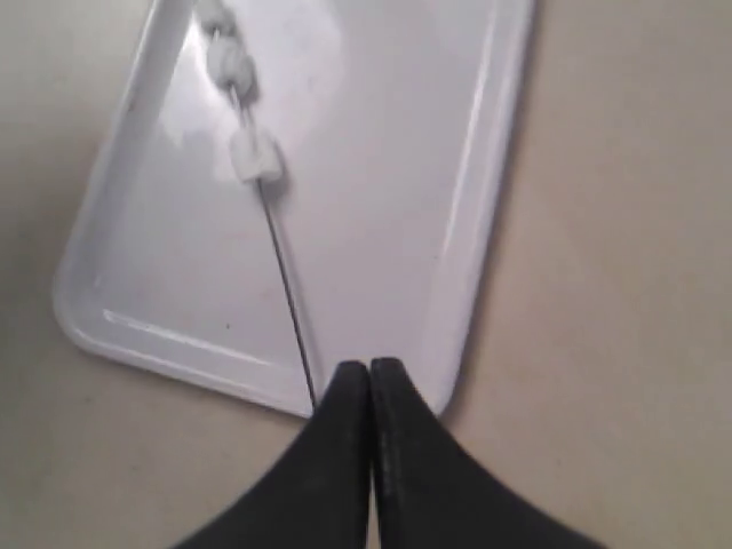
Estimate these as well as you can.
Query: Could you check if point (x=572, y=173) is closer to the camera than 20 in?
Result: yes
Query: What depth would a depth sensor at the camera report for point (x=240, y=154)? (Unit: inches)
Result: 11.6 in
Query: If I drew a straight line from point (x=634, y=466) to point (x=572, y=173), how long would it be? (Unit: inches)
Result: 5.4 in
Query: Which one is less deep in the scene, point (x=93, y=56) or point (x=593, y=446)?
Result: point (x=593, y=446)
